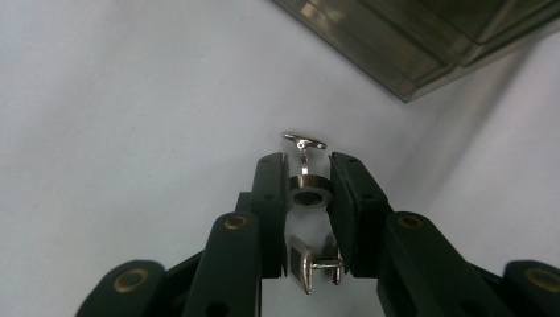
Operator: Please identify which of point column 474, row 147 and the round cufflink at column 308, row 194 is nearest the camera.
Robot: round cufflink at column 308, row 194
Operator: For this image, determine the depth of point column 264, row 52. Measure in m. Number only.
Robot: 0.113
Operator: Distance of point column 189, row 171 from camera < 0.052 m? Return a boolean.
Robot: false
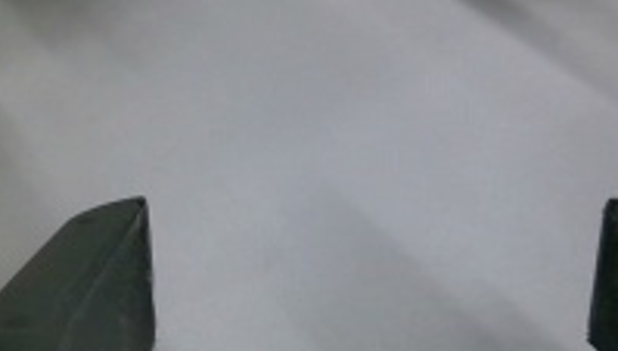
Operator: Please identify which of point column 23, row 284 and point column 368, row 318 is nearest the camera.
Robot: point column 23, row 284
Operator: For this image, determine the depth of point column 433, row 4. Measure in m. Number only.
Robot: 0.177
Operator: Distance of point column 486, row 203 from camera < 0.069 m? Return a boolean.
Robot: false
